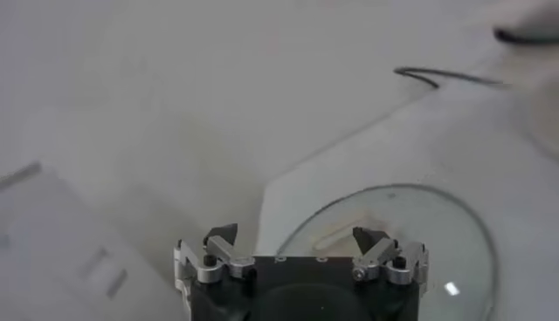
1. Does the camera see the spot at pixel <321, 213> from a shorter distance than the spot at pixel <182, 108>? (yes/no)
yes
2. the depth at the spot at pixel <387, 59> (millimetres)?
approx. 612 mm
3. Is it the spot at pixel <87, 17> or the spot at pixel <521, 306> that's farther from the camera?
the spot at pixel <87, 17>
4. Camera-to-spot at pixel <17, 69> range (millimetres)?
approx. 599 mm
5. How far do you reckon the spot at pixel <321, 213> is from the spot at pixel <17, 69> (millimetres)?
approx. 694 mm
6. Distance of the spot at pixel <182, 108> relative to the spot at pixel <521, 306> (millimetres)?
approx. 623 mm
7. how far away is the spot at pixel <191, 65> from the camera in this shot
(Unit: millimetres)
approx. 601 mm
